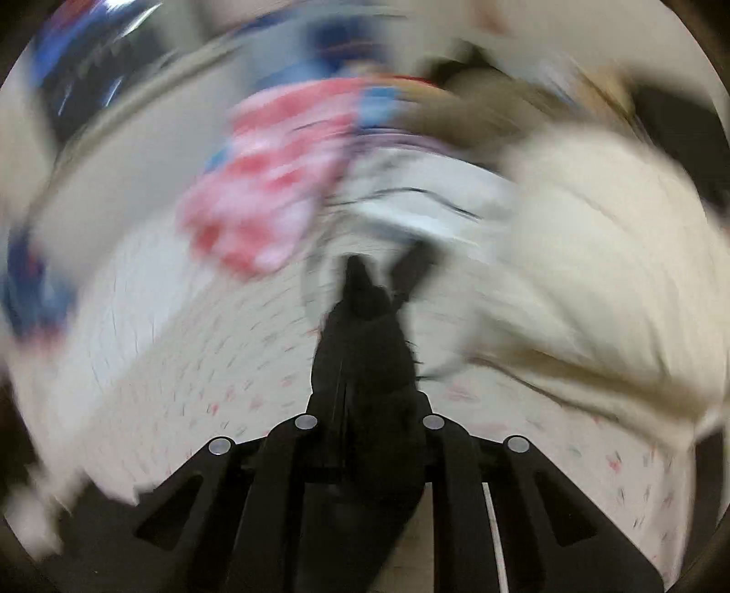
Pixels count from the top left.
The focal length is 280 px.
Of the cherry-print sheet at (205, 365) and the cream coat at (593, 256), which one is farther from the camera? cherry-print sheet
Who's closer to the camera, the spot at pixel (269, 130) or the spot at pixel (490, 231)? spot at pixel (490, 231)
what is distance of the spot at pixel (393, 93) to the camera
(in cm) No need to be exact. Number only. 45
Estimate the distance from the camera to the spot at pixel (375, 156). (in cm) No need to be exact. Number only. 44
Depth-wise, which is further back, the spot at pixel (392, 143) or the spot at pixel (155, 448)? spot at pixel (392, 143)
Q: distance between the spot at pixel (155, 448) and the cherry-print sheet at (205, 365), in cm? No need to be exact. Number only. 14
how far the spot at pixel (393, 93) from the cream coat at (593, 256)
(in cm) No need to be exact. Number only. 50
